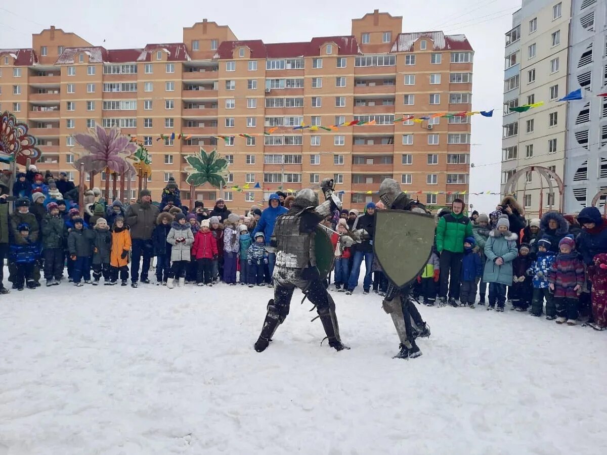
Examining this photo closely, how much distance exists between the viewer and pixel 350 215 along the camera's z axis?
30.5ft

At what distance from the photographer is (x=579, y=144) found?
29984 millimetres

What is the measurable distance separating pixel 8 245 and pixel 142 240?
233cm

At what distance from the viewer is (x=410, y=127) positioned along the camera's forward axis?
1518 inches

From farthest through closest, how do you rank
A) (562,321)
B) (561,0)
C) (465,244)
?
(561,0) > (465,244) > (562,321)

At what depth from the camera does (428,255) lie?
4691mm

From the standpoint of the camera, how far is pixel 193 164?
16.5m

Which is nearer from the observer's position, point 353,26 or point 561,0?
point 561,0

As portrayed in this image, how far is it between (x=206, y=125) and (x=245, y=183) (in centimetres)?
763

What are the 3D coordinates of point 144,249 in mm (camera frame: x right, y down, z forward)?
(-3339, 472, 9055)

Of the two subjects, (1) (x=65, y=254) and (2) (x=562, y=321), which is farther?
(1) (x=65, y=254)

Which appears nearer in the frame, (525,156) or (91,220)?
(91,220)

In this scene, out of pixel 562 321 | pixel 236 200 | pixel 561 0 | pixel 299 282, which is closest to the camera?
pixel 299 282

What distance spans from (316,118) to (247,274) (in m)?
33.1

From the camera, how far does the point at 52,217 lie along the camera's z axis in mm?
8531

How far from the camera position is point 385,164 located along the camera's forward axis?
40000 mm

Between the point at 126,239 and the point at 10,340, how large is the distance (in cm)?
399

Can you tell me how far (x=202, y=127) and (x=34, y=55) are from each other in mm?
20624

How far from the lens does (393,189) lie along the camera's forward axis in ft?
16.0

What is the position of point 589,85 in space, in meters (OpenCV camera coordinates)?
(19.47, -9.71, 29.42)

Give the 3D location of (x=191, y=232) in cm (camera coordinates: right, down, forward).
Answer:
(-235, 10, 910)

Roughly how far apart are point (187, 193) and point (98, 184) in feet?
30.3

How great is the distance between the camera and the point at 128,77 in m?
43.9
